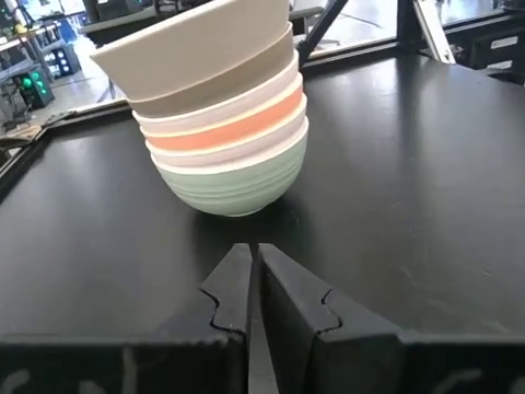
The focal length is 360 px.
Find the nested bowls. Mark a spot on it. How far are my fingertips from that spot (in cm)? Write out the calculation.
Where the fingertips would meet: pixel (254, 262), depth ~ 11.0 cm
Nested bowls: pixel (217, 120), depth ~ 25.0 cm
Forward = object depth - fingertip depth = 25.0 - 11.0 = 14.0 cm
Right of the fingertips ~ -1.3 cm
Down from the fingertips ~ -7.5 cm
Total distance = sqrt(forward**2 + right**2 + down**2) = sqrt(14.0**2 + (-1.3)**2 + (-7.5)**2) = 15.9 cm
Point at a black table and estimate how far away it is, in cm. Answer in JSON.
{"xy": [417, 197], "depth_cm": 31.7}
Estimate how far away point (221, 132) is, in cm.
25.4
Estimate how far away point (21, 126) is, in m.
3.385
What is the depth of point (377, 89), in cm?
54.3
